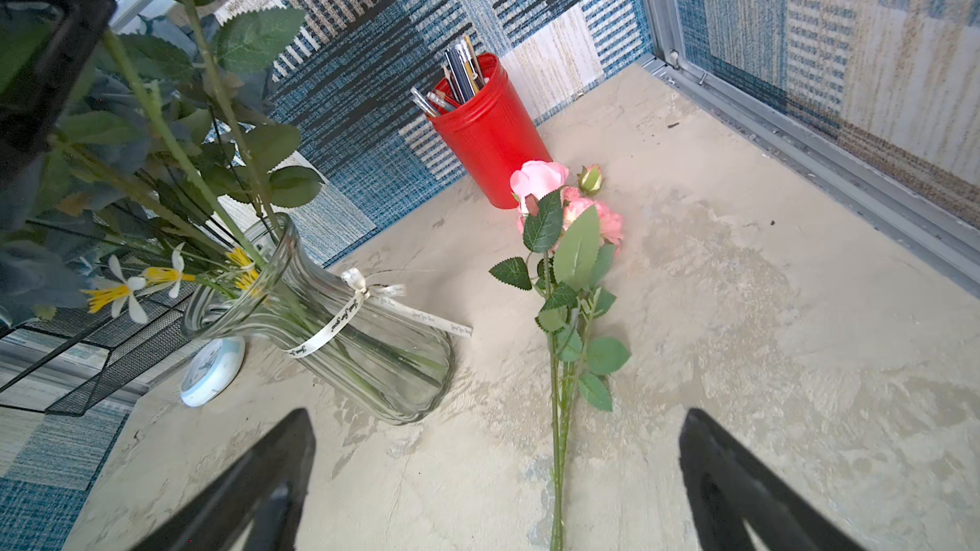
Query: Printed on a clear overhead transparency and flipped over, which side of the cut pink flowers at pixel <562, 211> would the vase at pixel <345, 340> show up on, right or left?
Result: right
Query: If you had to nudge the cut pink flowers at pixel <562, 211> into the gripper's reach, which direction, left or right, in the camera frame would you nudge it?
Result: left
